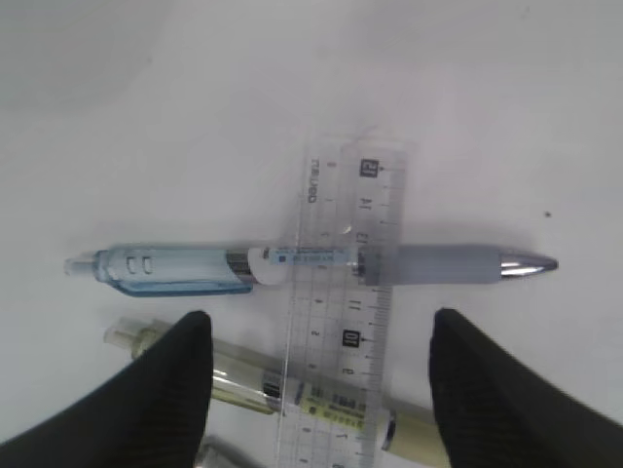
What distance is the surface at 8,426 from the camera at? about 17.3 cm
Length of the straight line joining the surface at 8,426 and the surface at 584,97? about 21.8 cm
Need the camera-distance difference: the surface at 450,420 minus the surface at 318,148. about -4.3 cm
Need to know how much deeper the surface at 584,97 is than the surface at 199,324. about 2.8 cm
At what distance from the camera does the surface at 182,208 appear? about 15.5 cm
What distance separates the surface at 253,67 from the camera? about 14.7 cm
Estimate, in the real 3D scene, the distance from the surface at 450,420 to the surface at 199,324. about 5.9 cm
